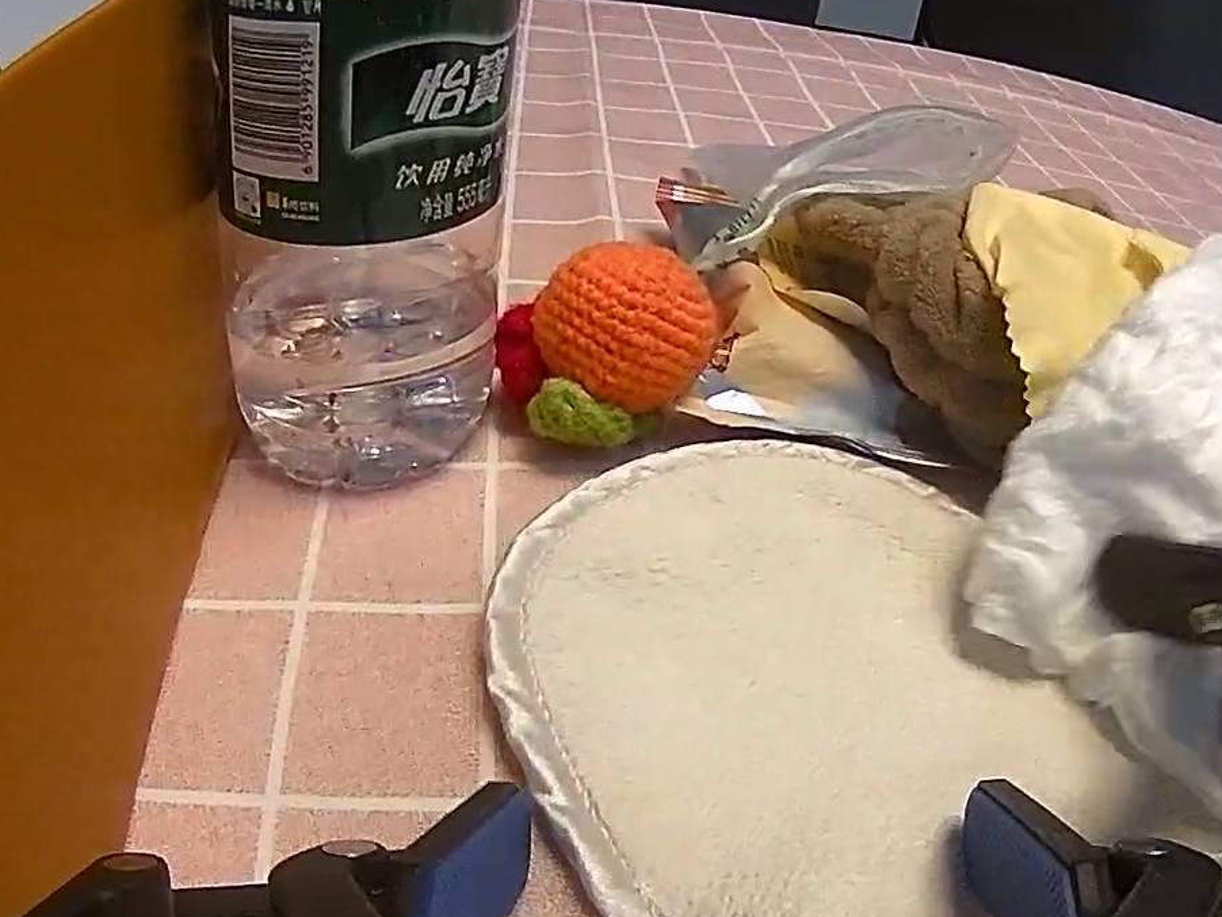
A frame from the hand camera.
1. The orange crochet ball @ (625, 320) less wide than 9.4 centimeters? Return a boolean.
true
2. Please determine how far apart the orange crochet ball @ (625, 320) and the yellow cloth @ (1062, 266) are. (Unit: centimeters)
~10.8 centimeters
3. Depth of the yellow cloth @ (1062, 266) from the viewer? (Unit: centimeters)
~23.5 centimeters
